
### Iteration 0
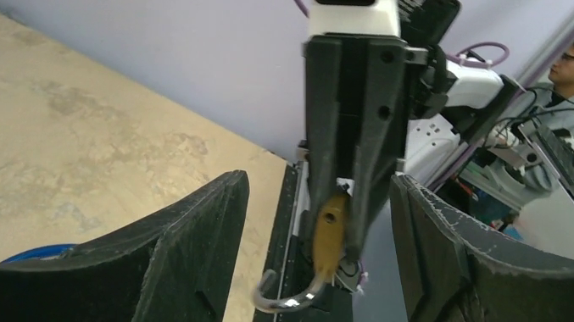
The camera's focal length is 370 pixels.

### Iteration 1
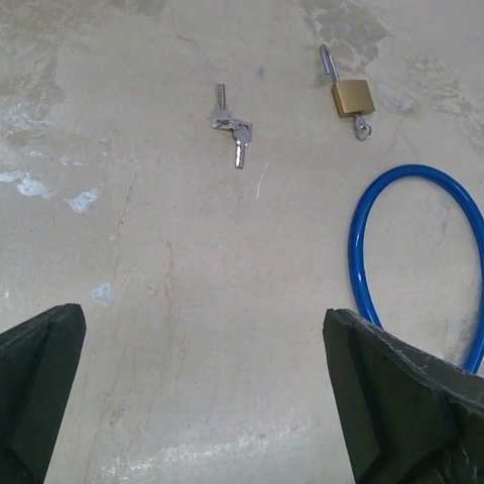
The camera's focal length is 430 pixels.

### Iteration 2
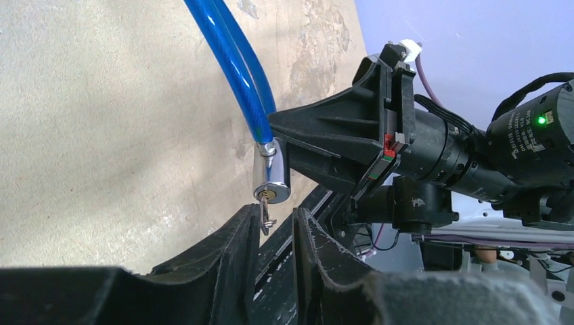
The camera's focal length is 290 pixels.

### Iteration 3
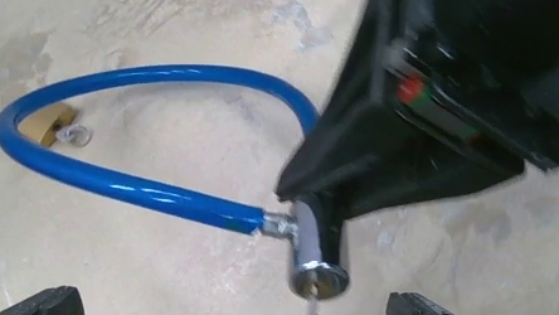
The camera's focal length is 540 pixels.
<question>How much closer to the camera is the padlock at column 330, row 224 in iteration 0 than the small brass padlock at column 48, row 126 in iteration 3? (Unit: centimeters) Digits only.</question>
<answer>22.3</answer>
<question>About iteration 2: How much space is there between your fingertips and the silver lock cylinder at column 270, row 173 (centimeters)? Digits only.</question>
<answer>4.0</answer>
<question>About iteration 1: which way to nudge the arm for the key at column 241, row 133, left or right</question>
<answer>right</answer>
